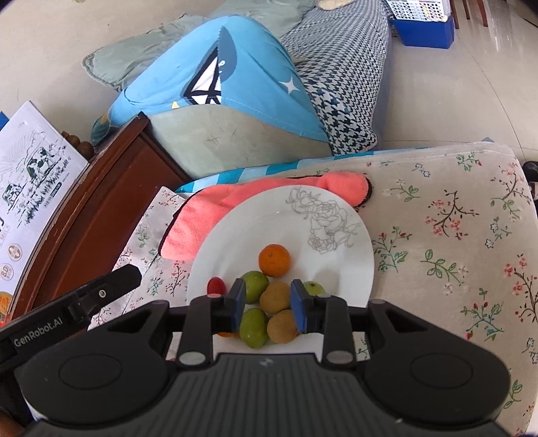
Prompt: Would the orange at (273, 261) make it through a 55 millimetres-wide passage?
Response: Yes.

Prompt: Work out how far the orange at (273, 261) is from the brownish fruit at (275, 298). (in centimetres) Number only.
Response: 4

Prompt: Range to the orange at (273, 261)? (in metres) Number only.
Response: 0.23

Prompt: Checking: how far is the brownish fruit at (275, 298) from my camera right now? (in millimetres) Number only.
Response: 205

